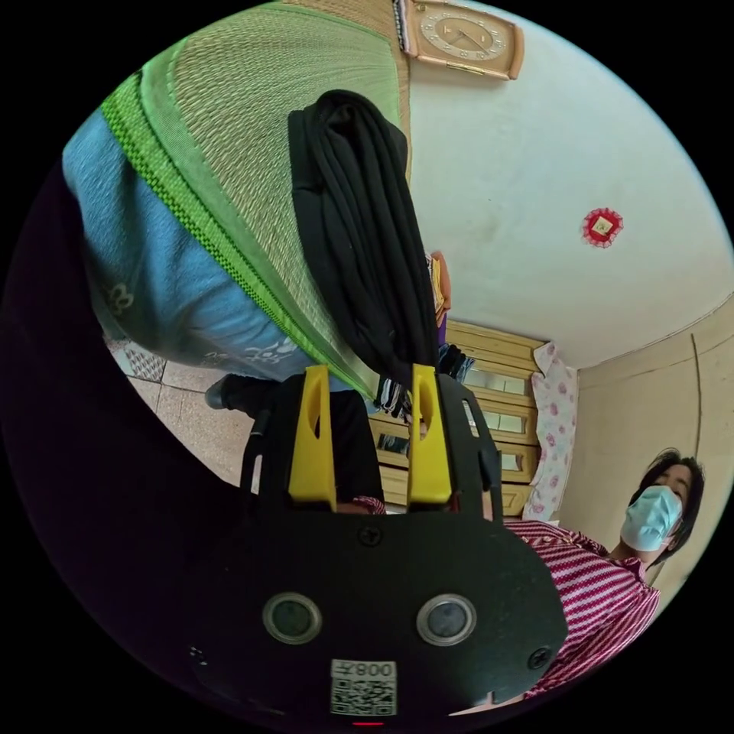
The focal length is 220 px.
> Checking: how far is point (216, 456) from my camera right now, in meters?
approx. 0.666 meters
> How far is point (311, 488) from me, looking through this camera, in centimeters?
approx. 6.4 centimeters
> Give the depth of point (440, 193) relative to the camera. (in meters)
approx. 0.739 meters
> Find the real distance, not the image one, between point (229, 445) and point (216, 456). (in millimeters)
approx. 79 millimeters
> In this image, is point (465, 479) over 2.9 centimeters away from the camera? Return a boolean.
true
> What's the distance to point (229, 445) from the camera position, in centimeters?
approx. 73.9 centimeters
